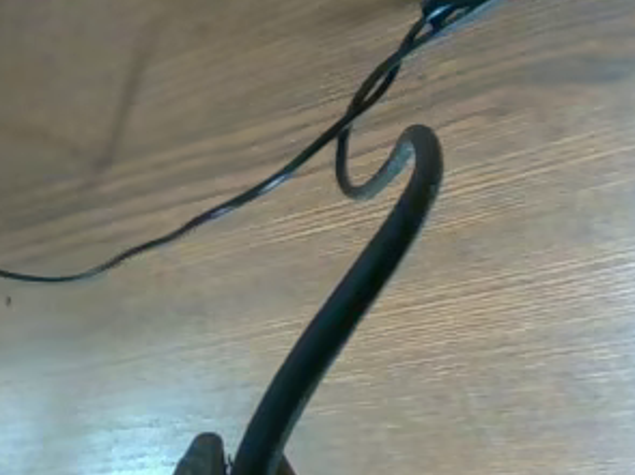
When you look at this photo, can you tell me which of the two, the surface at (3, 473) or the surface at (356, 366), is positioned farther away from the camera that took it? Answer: The surface at (3, 473), by depth.
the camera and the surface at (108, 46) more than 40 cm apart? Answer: No
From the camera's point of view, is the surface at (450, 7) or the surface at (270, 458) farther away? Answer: My answer is the surface at (450, 7).
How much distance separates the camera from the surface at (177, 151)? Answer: It's roughly 33.1 cm from the lens.
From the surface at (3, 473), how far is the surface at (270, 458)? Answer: About 42.4 cm apart.
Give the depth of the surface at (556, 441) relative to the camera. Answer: Looks like 33.2 cm.
